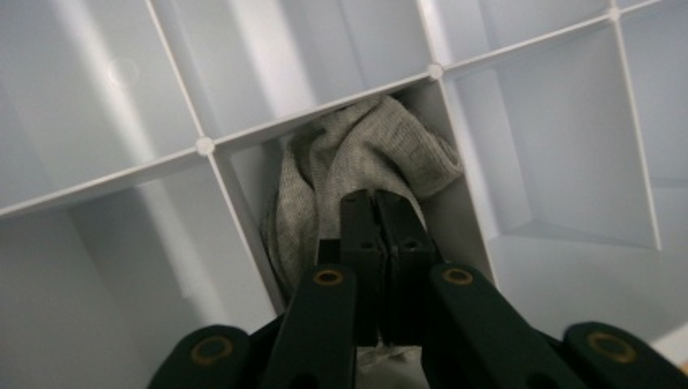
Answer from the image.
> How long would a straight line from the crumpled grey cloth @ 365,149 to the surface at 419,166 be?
around 1.4cm
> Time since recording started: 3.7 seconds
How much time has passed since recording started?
3.7 seconds have passed since recording started.
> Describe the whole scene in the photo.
A black robotic gripper with brass-coloured rings at its joints reaches into a pale plastic organizer divided into compartments. A crumpled grey ribbed fabric item sits in the compartment below the gripper. The other compartments in view look empty.
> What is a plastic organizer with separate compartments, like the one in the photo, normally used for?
It is normally used for storing small items and keeping them sorted.
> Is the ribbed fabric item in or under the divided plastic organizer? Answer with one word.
In
